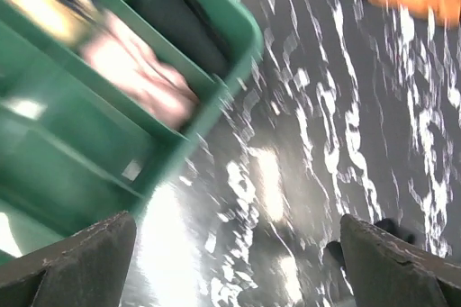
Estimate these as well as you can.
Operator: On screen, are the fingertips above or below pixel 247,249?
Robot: above
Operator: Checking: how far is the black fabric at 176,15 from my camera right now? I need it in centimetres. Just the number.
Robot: 29.6
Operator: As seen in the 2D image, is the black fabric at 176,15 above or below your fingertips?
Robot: above
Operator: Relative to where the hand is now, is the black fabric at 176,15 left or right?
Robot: left
